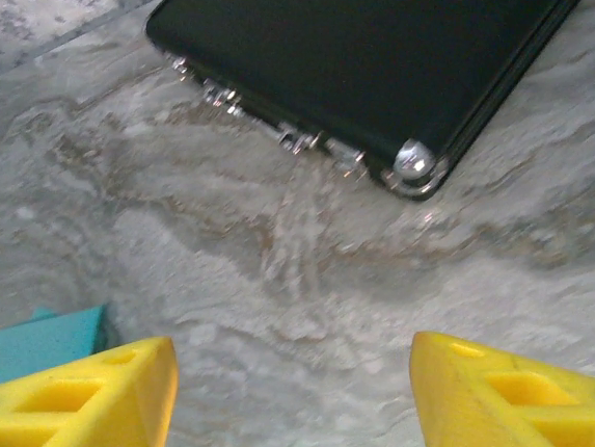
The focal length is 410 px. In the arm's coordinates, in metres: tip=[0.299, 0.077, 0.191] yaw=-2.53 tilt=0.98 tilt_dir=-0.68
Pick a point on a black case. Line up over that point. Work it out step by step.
Black case: pixel (378, 59)
Going straight down, the gripper lands at: (407, 386)
Error right in the image ≈ 0.021 m (measured in the arm's xy plane; from this camera angle, the point appears left of the landing spot)
Error up in the image ≈ 0.185 m
Image right, in the arm's axes = (cos(yaw), sin(yaw)) = (cos(-2.53), sin(-2.53)) = (-0.819, -0.574)
Image up, in the arm's axes = (-sin(yaw), cos(yaw)) = (0.574, -0.819)
Move = error right * image right + error up * image up = 0.021 * (-0.819, -0.574) + 0.185 * (0.574, -0.819) = (0.089, -0.164) m
Goal = tip + move = (0.299, 0.077) + (0.089, -0.164) = (0.388, -0.087) m
Length of the move = sqrt(0.089^2 + (-0.164)^2) = 0.187 m
Lined up to begin with (within 0.02 m)? 0.187 >= 0.02, so no
